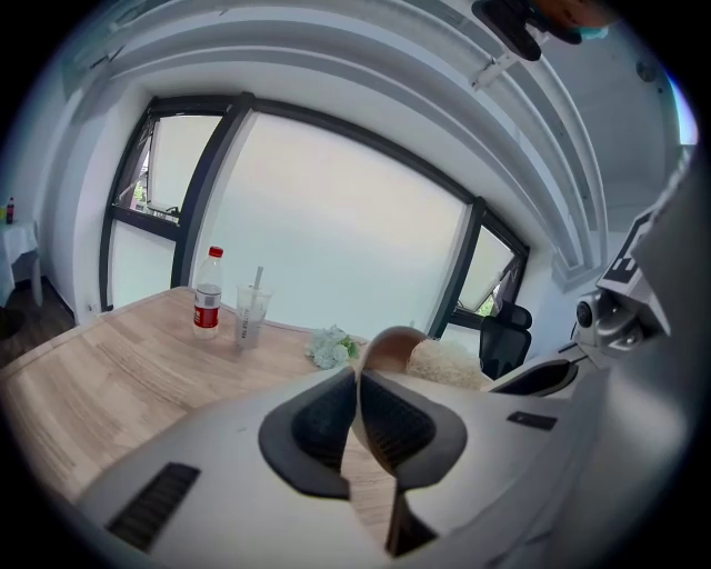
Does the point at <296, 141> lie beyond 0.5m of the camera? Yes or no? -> yes
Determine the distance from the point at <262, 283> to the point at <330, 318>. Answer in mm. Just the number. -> 432
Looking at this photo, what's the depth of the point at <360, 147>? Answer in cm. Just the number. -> 81.6
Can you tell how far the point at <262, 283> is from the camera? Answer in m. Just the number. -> 0.851
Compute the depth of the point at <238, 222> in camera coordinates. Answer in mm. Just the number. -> 762
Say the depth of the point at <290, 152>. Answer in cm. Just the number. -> 74.7
